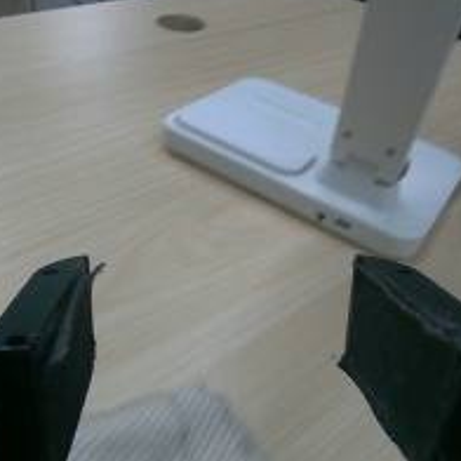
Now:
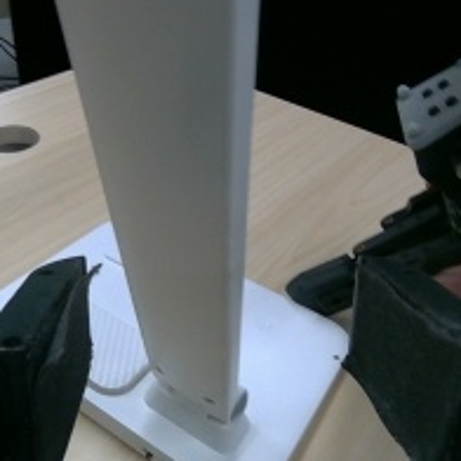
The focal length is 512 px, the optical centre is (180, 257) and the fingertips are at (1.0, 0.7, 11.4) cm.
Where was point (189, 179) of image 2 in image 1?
out of view
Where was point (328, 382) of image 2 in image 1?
[457, 180]
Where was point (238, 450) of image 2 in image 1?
[395, 209]
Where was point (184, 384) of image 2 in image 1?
[362, 148]
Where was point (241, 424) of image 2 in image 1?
[397, 192]
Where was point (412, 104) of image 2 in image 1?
out of view
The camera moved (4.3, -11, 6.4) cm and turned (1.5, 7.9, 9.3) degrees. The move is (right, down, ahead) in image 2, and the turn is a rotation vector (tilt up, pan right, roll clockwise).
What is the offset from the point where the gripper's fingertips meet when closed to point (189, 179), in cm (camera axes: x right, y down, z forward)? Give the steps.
In image 1: out of view, so can't triangulate
Depth by eye ≈ 11.9 cm
Right of the camera = (x - centre x) * depth / focal length = (189 - 180) * 11.9 / 512 = 0.2 cm
Down from the camera = (y - centre y) * depth / focal length = (179 - 257) * 11.9 / 512 = -1.8 cm
Offset = (right, down, depth) - fingertips = (0.2, -1.8, 11.9) - (1.0, 0.7, 11.4) = (-0.8, -2.5, 0.5) cm
Between the fingers? no
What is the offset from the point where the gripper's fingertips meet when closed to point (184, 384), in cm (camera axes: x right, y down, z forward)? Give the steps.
In image 1: (362, 148)
Lens distortion: small
Without the rotation = (362, 148) rotated by (-1.5, -7.9, -9.3) degrees = (267, 144)
Shift in y = 144 - 384 = -240 px
Pixels from centre = 144 - 257 = -113 px
Depth = (focal length * move down - pixels from centre * move ahead) / shift = (512 * (-11) - (-113) * 6.4) / (-240) = (-5632 - (-723.2)) / (-240) = -4908.8 / (-240) = 20.5 cm
Right of the camera = (x - centre x) * depth / focal length = (184 - 180) * 20.5 / 512 = 0.2 cm
Down from the camera = (y - centre y) * depth / focal length = (384 - 257) * 20.5 / 512 = 5.1 cm
Offset = (right, down, depth) - fingertips = (0.2, 5.1, 20.5) - (1.0, 0.7, 11.4) = (-0.8, 4.4, 9.1) cm
Between the fingers? no
